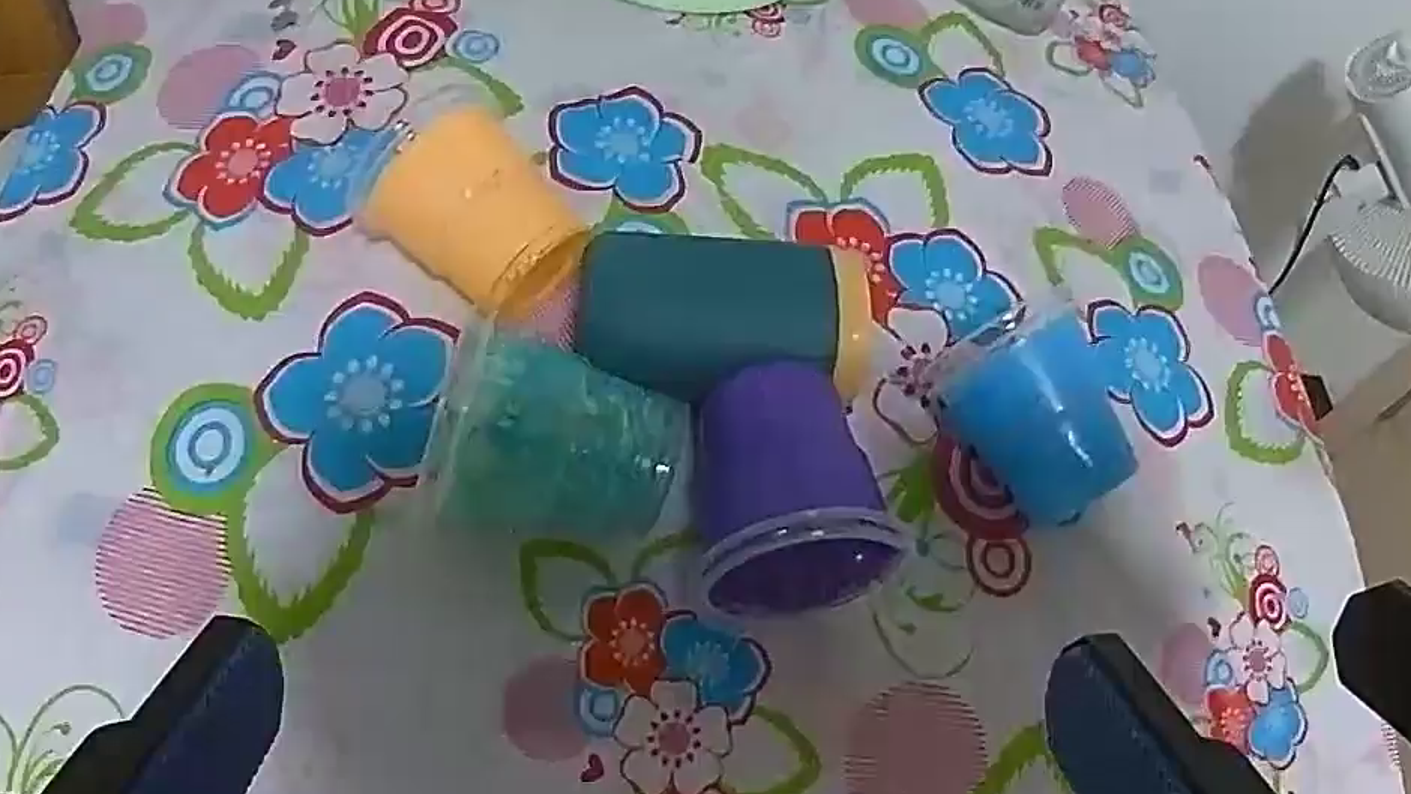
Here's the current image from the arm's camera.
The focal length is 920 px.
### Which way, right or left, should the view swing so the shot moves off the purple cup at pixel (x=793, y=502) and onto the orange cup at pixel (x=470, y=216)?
Left

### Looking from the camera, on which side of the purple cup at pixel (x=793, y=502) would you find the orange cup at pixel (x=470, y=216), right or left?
Left

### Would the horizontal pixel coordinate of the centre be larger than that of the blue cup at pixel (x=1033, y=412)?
No

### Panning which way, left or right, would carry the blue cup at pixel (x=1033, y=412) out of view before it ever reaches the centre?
Left

